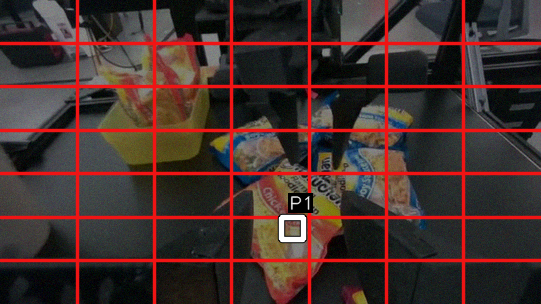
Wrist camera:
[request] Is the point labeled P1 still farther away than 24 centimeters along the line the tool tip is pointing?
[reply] no
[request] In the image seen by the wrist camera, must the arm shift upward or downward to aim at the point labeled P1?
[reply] down
